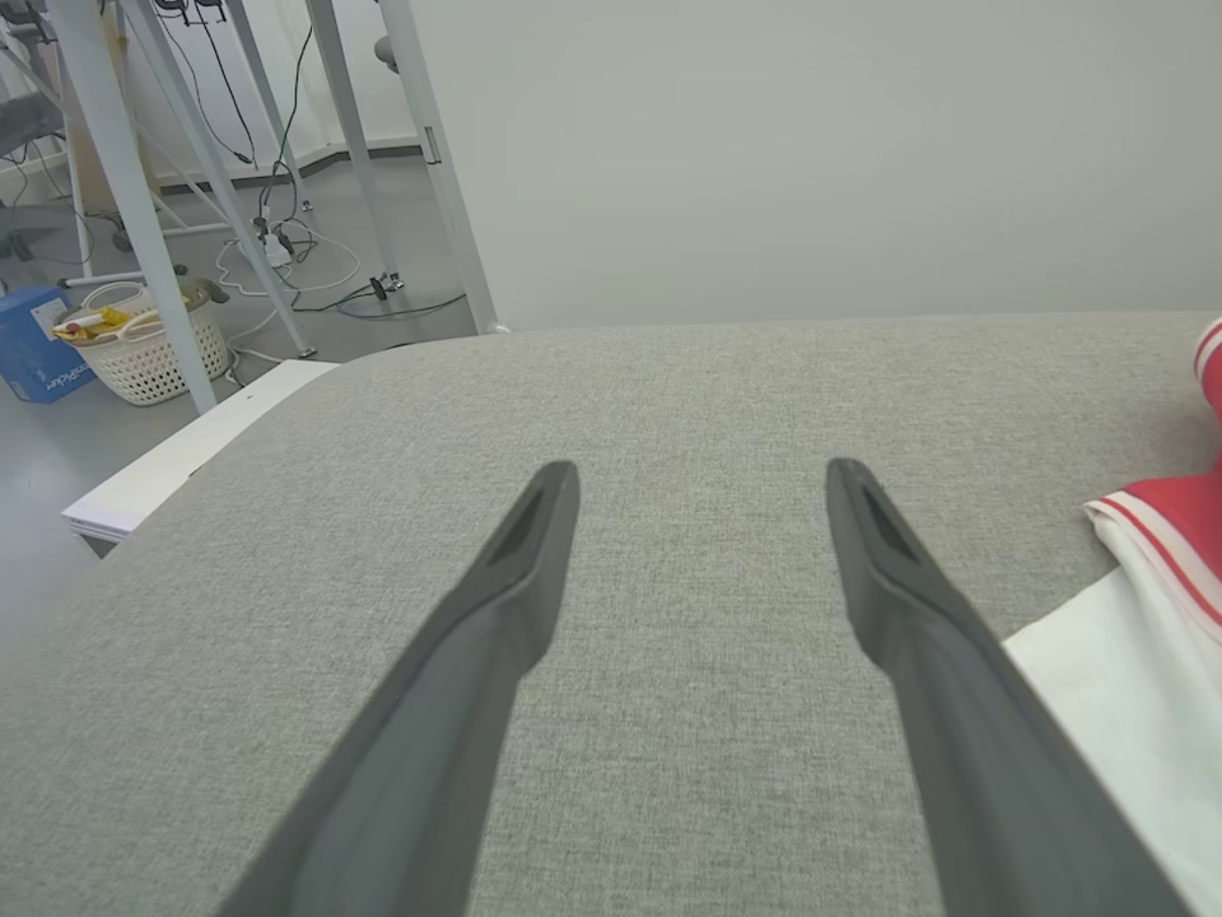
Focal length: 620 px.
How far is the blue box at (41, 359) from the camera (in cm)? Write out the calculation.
Actual size: about 20.9 cm
Opposite edges: (9, 295), (60, 397)
Size in the image = sqrt((60 - 9)^2 + (397 - 295)^2) = 114 px
Depth = focal length * actual size / size in the image = 620 * 20.9 / 114 = 113.7 cm
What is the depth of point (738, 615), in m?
0.211
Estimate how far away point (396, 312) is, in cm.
140.3
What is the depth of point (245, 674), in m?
0.217
